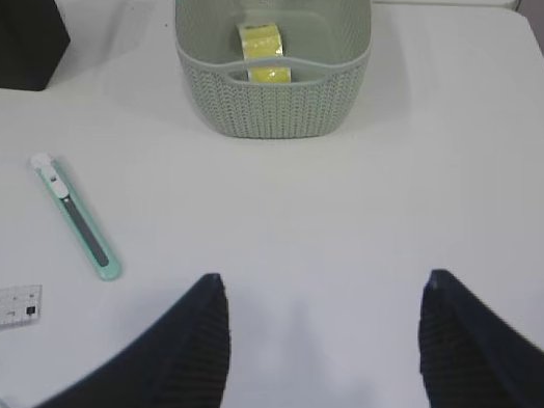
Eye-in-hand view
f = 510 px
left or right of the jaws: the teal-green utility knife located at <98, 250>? Left, that's it.
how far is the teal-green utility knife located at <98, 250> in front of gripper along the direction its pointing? 0.212 m from the fingertips.
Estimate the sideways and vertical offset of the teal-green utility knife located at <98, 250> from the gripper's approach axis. Move the gripper 0.153 m left and 0.121 m down.
